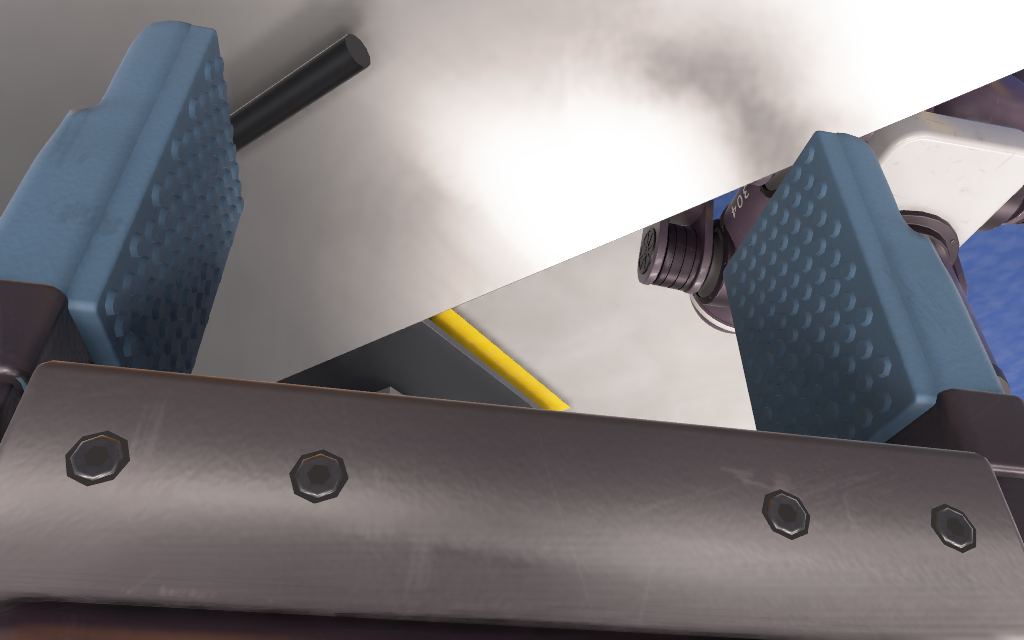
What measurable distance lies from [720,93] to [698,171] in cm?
6.3

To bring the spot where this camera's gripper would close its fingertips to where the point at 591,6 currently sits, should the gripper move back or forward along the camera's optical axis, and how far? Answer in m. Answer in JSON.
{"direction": "forward", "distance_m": 0.271}

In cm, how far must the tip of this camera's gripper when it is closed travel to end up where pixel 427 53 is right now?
32.6

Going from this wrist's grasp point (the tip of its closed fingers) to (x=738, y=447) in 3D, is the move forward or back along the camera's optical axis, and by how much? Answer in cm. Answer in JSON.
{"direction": "back", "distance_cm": 5.6}

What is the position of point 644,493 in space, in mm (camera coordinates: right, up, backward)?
(12, -16, -67)

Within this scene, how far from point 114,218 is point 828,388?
9.8cm

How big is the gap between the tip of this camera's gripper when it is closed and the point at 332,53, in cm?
31.1

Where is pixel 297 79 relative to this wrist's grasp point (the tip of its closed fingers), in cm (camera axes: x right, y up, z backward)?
(-12.1, 10.9, -28.3)

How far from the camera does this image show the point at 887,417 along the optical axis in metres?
0.095

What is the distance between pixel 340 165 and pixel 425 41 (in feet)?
0.377

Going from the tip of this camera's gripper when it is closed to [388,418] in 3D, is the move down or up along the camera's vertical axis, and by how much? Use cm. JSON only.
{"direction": "down", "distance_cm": 3.6}

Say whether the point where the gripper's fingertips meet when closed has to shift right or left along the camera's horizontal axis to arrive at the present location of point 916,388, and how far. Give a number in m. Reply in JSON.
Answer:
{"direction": "right", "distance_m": 0.051}

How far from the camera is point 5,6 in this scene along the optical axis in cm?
40.3

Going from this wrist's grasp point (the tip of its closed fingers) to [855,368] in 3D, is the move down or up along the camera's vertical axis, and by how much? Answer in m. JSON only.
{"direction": "down", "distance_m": 0.033}

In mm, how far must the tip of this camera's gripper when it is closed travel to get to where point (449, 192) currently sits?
392

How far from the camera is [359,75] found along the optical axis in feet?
1.432

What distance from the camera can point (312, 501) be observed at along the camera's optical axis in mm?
61

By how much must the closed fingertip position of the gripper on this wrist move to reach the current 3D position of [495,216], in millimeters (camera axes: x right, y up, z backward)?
(-12, 49, -403)

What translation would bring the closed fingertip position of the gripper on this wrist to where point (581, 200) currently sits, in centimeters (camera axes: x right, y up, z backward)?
(4.9, 5.9, -39.0)

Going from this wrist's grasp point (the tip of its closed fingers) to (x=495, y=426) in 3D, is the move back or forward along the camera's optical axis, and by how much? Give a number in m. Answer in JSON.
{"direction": "back", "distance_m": 0.060}
